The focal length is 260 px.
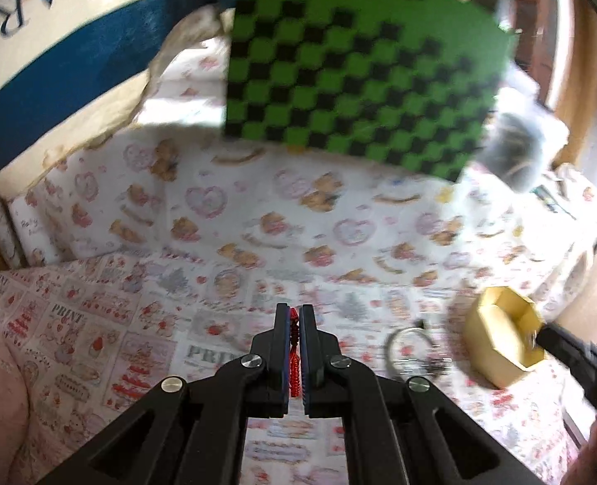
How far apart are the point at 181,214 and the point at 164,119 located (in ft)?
0.286

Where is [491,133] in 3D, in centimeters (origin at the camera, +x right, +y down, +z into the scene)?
(22.7, -12.8, 21.5)

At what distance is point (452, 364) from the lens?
0.201m

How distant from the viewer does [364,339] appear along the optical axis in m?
0.214

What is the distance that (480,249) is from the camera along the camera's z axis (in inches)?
9.28

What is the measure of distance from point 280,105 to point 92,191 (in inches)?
7.89

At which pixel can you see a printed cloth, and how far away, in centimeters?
[97, 342], 15.8 centimeters

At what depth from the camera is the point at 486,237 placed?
0.224 meters

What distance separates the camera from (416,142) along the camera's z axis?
14.5 centimetres

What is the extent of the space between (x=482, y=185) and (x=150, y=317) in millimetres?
320

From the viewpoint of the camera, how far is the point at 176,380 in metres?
0.064

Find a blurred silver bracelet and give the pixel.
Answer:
(409, 348)

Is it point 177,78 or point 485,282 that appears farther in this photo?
point 485,282

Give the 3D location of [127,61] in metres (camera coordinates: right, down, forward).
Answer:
(-0.122, -0.132, 0.118)

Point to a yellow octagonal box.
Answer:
[504, 338]

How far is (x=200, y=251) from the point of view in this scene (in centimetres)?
24.4

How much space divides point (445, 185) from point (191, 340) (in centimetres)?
24.6

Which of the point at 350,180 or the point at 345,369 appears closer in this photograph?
the point at 345,369

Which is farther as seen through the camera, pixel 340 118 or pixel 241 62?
pixel 340 118

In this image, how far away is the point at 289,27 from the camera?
9.9 cm
